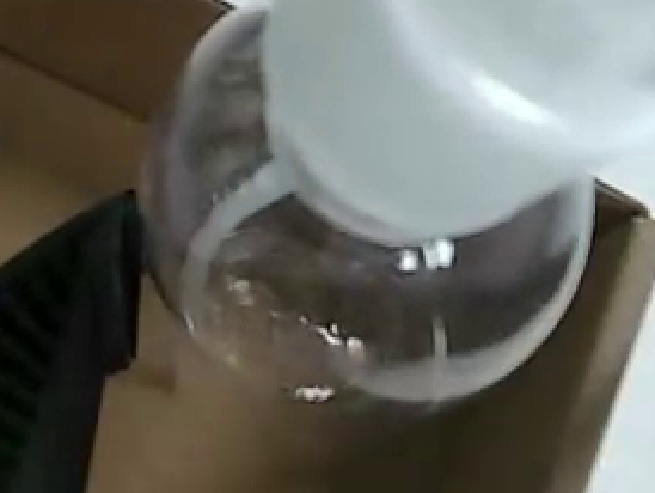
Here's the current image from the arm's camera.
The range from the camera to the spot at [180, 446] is 18.0cm.
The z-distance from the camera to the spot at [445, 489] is 17.8cm.
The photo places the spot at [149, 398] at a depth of 18.1cm.
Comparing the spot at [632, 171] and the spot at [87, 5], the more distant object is the spot at [632, 171].
